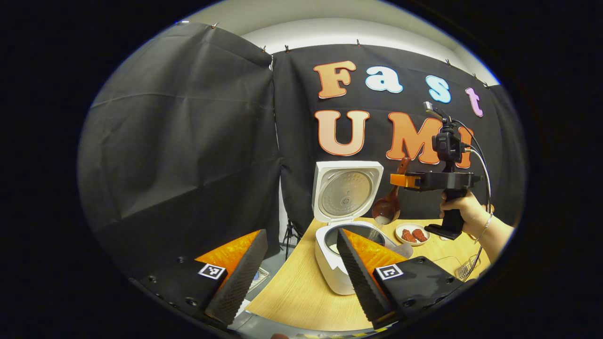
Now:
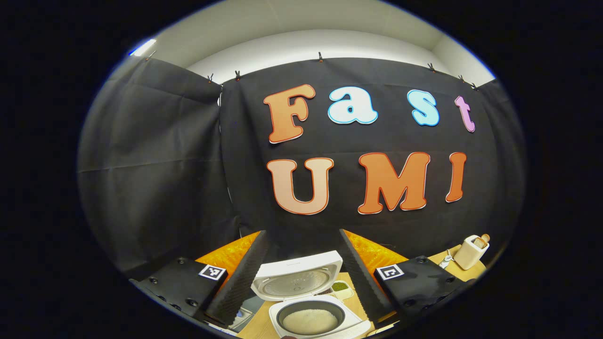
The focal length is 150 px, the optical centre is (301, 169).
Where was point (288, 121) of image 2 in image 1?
[334, 84]
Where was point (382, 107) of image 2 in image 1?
[406, 83]
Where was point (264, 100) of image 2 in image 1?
[314, 68]
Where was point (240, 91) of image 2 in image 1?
[290, 61]
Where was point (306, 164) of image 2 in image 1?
[348, 114]
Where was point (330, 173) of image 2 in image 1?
[366, 123]
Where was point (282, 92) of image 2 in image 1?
[330, 64]
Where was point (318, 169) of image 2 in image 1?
[357, 118]
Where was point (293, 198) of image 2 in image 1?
[334, 140]
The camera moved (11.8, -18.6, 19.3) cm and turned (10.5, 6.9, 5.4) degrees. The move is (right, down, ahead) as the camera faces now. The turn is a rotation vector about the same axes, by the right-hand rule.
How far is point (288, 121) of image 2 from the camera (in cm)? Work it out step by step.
Match in image 1: (334, 84)
Lens distortion: too large to triangulate
Depth ~ 67.8 cm
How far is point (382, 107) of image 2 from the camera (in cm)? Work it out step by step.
Match in image 1: (406, 83)
Lens distortion: too large to triangulate
Depth ~ 51.8 cm
